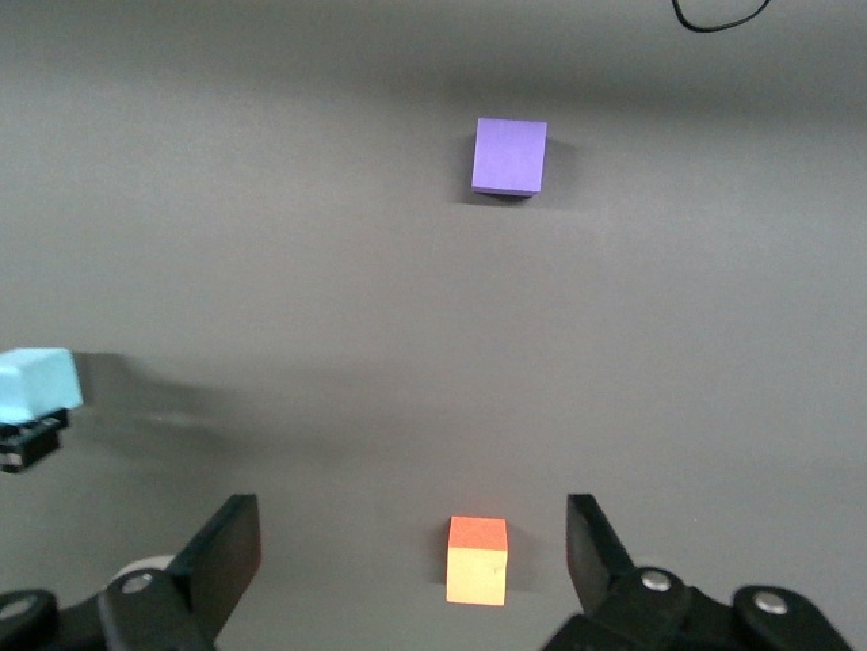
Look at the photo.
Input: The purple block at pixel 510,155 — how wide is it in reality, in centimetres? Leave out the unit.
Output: 6.1
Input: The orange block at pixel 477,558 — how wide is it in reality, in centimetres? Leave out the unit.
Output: 6.2
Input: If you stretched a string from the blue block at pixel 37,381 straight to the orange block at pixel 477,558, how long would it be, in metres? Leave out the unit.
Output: 0.463
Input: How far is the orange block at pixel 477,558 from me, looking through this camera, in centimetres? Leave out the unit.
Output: 53.0
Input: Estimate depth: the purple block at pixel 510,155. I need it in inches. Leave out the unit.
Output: 18.3
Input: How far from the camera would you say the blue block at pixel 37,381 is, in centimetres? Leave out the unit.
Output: 49.8
